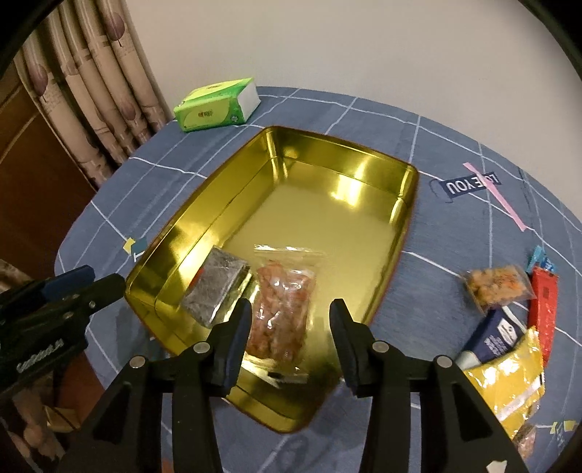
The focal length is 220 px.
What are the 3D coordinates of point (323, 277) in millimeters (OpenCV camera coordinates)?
(28, 25, 185)

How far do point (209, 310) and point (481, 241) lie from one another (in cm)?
27.6

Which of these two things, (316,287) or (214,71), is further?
(214,71)

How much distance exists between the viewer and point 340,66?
0.310m

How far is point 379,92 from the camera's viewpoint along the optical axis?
315 mm

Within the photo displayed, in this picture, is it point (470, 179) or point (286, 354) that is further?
point (470, 179)

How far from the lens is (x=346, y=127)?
0.964 feet

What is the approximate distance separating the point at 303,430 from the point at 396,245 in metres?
0.176

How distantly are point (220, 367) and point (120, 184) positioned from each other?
405mm

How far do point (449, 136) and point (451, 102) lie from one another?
0.227ft

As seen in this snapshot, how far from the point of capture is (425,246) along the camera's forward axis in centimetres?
18.7

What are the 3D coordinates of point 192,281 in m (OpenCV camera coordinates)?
(-0.079, 0.028, 0.167)

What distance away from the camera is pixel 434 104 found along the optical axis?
272 millimetres

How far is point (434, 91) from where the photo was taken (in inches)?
9.98

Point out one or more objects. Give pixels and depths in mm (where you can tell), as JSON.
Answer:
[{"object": "yellow packet", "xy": [509, 382]}, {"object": "navy packet", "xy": [495, 335]}, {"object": "green tissue pack", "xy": [215, 106], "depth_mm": 297}, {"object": "red packet", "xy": [544, 309]}, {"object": "gold tin", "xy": [226, 204], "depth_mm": 231}, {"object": "grey foil packet", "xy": [215, 287], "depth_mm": 162}]

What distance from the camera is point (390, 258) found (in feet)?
0.604

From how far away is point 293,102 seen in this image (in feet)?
1.151

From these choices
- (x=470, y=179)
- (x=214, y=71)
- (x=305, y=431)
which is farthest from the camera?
(x=214, y=71)
